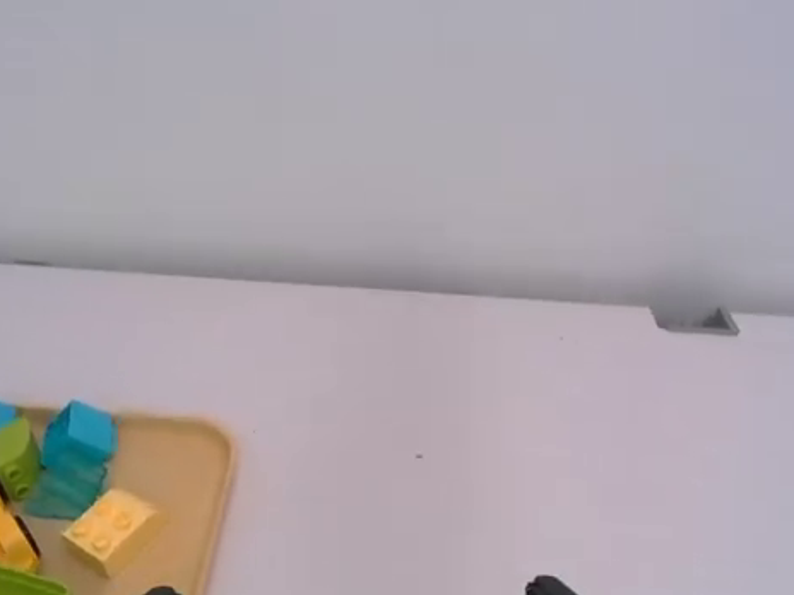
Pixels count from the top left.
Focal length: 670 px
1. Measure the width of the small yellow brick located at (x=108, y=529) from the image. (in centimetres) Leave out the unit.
4.3
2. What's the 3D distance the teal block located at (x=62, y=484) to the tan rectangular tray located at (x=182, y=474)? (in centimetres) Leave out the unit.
6.9
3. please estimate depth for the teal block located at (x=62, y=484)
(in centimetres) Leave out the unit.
39.0
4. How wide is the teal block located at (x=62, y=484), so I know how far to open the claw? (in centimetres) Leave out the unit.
2.8
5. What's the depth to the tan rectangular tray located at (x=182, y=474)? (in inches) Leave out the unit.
16.4
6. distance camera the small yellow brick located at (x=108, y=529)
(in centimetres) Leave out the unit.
36.3
